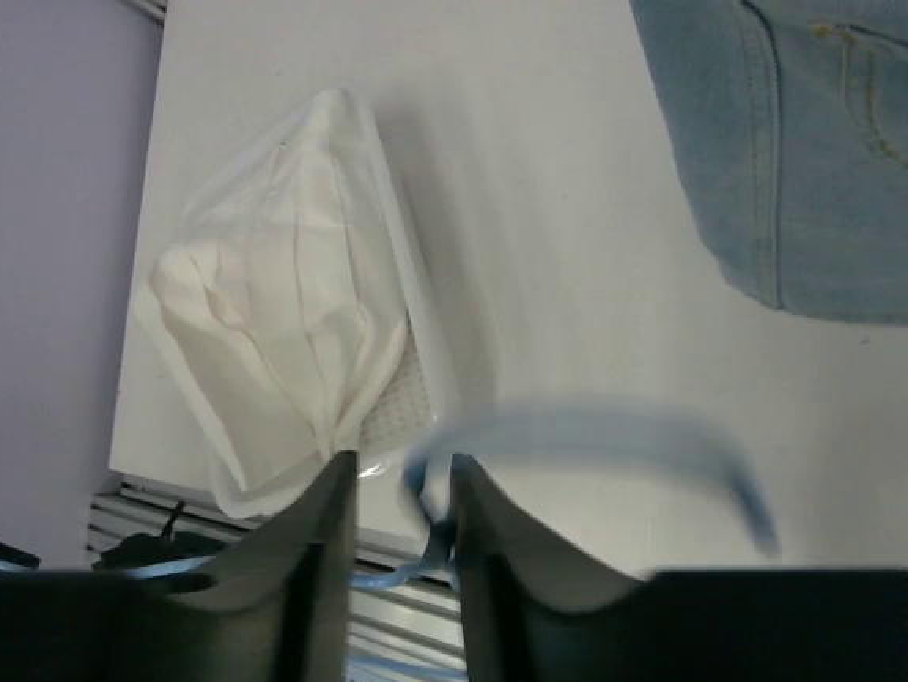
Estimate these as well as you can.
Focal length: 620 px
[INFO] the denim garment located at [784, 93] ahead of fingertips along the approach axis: 0.157 m.
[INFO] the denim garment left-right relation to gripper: Right.
